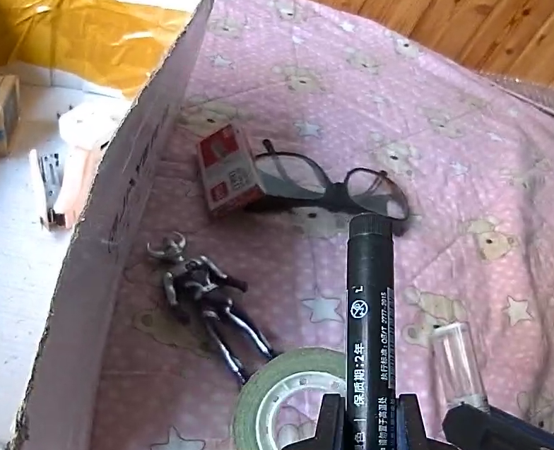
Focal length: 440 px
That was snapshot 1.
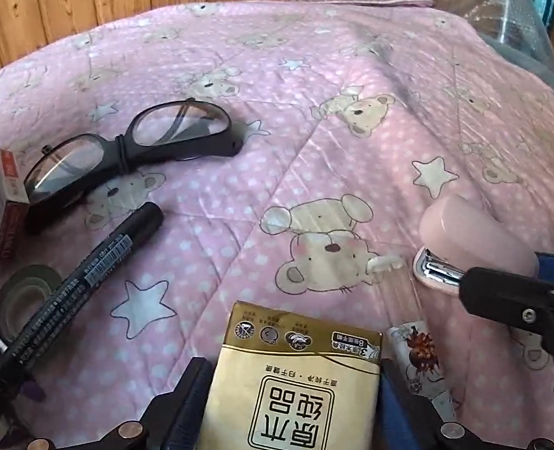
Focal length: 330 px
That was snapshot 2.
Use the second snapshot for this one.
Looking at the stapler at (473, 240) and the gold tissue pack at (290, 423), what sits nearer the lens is the gold tissue pack.
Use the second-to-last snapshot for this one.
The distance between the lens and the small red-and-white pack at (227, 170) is 0.30 metres.
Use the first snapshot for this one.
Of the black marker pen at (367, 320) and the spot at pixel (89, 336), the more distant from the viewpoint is the spot at pixel (89, 336).
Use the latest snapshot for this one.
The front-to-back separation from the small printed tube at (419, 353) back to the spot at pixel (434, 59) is 0.26 metres.
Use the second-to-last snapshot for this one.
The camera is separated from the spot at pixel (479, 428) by 0.15 metres.
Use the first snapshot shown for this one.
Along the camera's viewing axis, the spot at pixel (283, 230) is 0.31 metres out.
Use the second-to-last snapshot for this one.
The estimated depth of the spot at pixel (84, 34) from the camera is 0.31 metres.
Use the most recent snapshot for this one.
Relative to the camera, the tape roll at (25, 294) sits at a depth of 0.12 metres.
